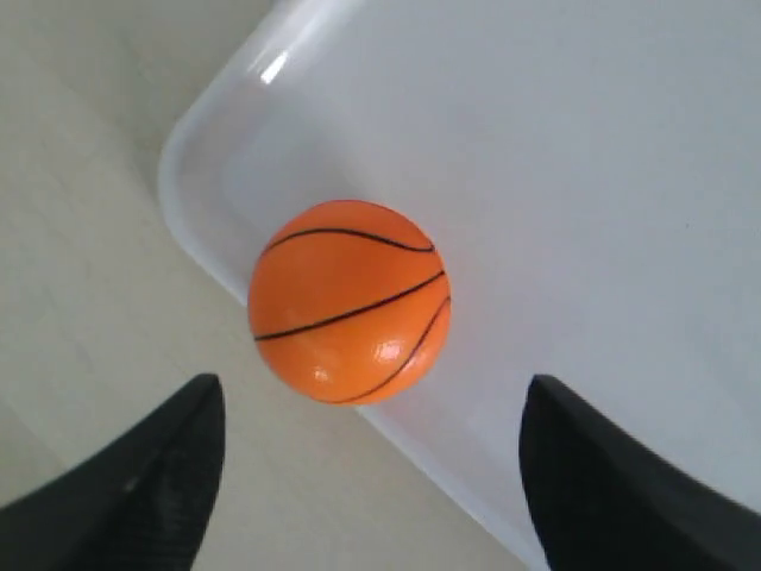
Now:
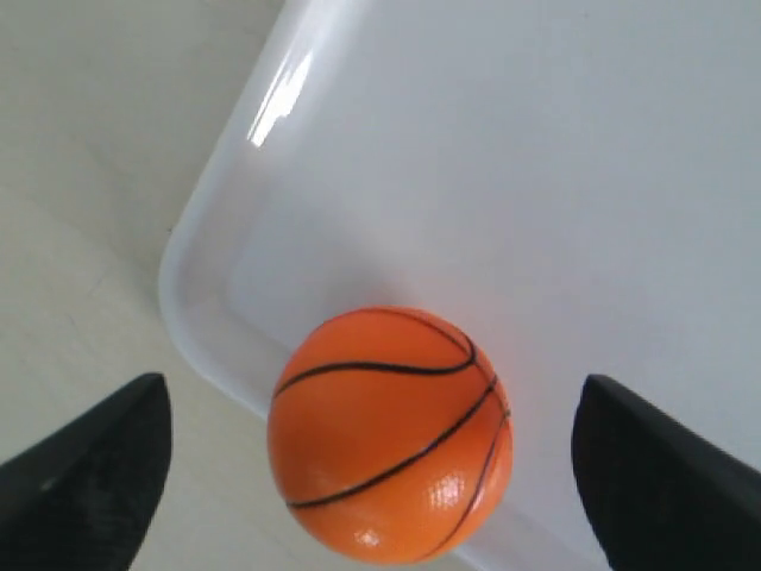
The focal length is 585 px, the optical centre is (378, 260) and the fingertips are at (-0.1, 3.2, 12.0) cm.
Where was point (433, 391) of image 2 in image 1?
[397, 260]
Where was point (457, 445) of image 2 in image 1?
[408, 306]
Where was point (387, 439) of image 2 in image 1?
[354, 288]
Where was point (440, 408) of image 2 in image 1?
[401, 273]
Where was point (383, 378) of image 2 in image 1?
[360, 243]
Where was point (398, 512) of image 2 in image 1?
[349, 350]
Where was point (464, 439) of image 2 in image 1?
[414, 303]
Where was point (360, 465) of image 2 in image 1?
[327, 306]
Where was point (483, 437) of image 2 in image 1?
[429, 307]
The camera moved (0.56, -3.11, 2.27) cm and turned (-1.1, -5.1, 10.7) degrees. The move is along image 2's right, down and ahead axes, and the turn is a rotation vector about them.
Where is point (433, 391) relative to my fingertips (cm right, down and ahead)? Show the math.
Match in image 1: (397, 260)
Lens distortion: small
With the camera's turn undone = (397, 260) rotated by (1.1, 5.1, -10.7) degrees = (448, 240)
Shift in y = 240 - 391 = -151 px
Pixels from centre = 240 - 260 = -20 px
Depth = (focal length × move down - pixels from centre × move ahead) / shift = (585 × (-3.11) - (-20) × 2.27) / (-151) = (-1819.35 - (-45.4)) / (-151) = -1773.95 / (-151) = 11.7 cm
Right of the camera = (x - centre x) × depth / focal length = (433 - 378) × 11.7 / 585 = 1.1 cm
Down from the camera = (y - centre y) × depth / focal length = (391 - 260) × 11.7 / 585 = 2.6 cm
From the fingertips = (right, down, depth) - fingertips = (1.1, 2.6, 11.7) - (-0.1, 3.2, 12.0) = (1.2, -0.6, -0.3) cm
Between the fingers? yes
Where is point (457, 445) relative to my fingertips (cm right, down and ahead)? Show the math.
Match in image 1: (408, 306)
Lens distortion: small
With the camera's turn undone = (408, 306) rotated by (1.1, 5.1, -10.7) degrees = (467, 284)
Shift in y = 284 - 445 = -161 px
Pixels from centre = 284 - 260 = 24 px
Depth = (focal length × move down - pixels from centre × move ahead) / shift = (585 × (-3.11) - 24 × 2.27) / (-161) = (-1819.35 - 54.48) / (-161) = -1873.83 / (-161) = 11.6 cm
Right of the camera = (x - centre x) × depth / focal length = (457 - 378) × 11.6 / 585 = 1.6 cm
Down from the camera = (y - centre y) × depth / focal length = (445 - 260) × 11.6 / 585 = 3.7 cm
From the fingertips = (right, down, depth) - fingertips = (1.6, 3.7, 11.6) - (-0.1, 3.2, 12.0) = (1.7, 0.5, -0.4) cm
Between the fingers? yes
